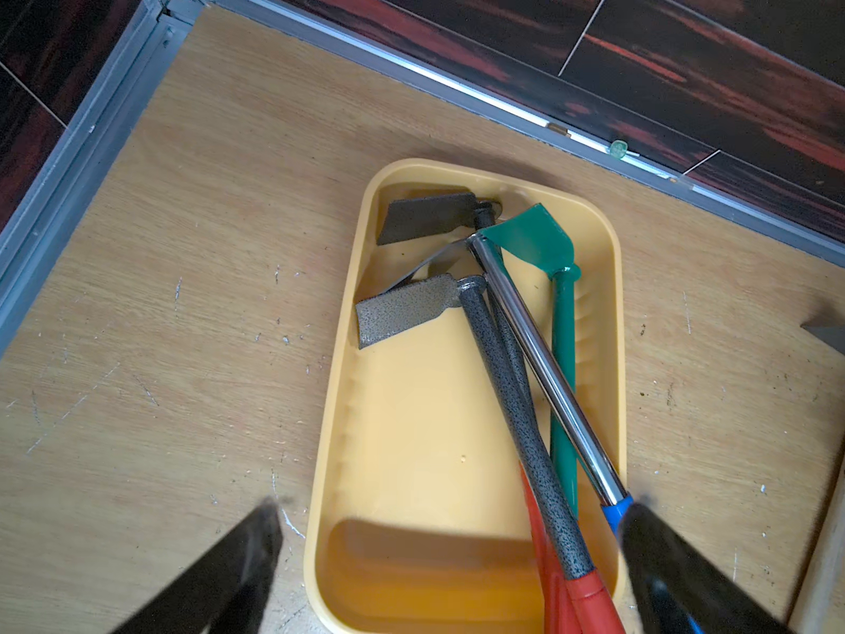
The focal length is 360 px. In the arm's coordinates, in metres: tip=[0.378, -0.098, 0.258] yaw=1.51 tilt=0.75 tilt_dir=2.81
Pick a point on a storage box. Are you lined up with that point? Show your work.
Storage box: at (417, 439)
Where the gripper would land if lowered vertically: (378, 447)
Gap right in the image ≈ 0.037 m
Gap up in the image ≈ 0.006 m
Image right, in the arm's axes = (cos(yaw), sin(yaw)) = (cos(1.51), sin(1.51)) = (0.061, 0.998)
Image up, in the arm's axes = (-sin(yaw), cos(yaw)) = (-0.998, 0.061)
Move = gap right * image right + gap up * image up = 0.037 * (0.061, 0.998) + 0.006 * (-0.998, 0.061) = (-0.004, 0.037) m
Goal = tip + move = (0.378, -0.098) + (-0.004, 0.037) = (0.374, -0.061) m
Length of the move = sqrt((-0.004)^2 + 0.037^2) = 0.037 m
Lined up (within 0.02 m)? 0.037 >= 0.02, so no
